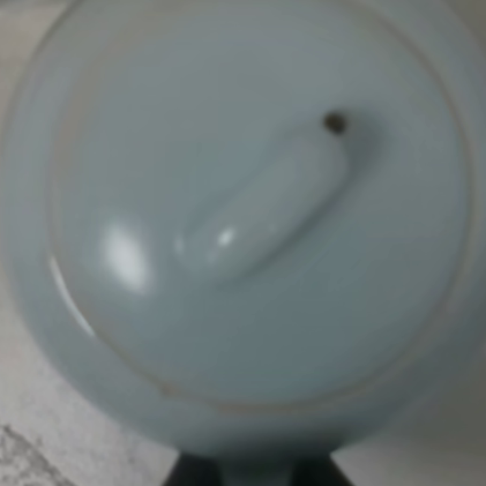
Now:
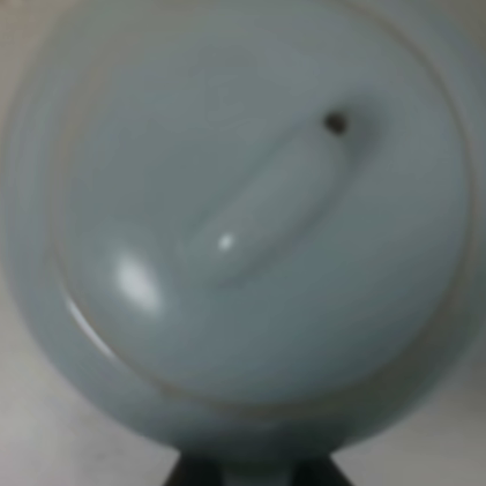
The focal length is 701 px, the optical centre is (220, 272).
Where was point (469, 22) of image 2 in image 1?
out of view
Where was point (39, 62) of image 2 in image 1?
out of view
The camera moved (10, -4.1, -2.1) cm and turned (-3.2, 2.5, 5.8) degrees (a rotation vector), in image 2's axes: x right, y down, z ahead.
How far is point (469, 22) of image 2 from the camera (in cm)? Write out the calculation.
Match in image 1: out of view, so can't triangulate
Depth: about 15.4 cm
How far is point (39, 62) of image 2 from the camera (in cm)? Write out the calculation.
Match in image 1: out of view, so can't triangulate
Depth: about 16.0 cm
